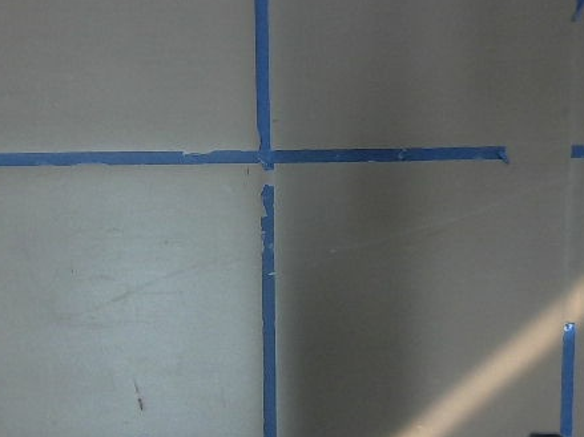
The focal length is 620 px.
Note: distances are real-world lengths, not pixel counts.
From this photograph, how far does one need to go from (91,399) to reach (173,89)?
25.2cm

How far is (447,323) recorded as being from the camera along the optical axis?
1.607 feet

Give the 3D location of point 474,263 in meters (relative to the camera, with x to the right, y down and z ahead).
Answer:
(0.143, 0.036, 0.486)

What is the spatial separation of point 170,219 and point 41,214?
0.098 meters

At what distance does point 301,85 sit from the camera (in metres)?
0.470

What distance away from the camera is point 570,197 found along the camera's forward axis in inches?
19.05

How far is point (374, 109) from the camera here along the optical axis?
473 mm

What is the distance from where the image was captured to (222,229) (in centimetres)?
47.7

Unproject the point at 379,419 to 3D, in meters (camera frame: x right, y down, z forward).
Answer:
(0.071, 0.162, 0.495)

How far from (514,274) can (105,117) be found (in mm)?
339

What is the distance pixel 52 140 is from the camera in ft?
1.533

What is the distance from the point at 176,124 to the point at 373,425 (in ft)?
0.936

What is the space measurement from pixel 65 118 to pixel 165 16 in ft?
0.353

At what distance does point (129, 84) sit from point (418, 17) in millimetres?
223

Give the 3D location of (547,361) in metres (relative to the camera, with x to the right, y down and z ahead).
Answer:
(0.205, 0.115, 0.495)

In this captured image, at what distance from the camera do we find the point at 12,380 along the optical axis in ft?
1.582

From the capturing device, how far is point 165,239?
47.7cm

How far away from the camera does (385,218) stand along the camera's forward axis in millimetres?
481
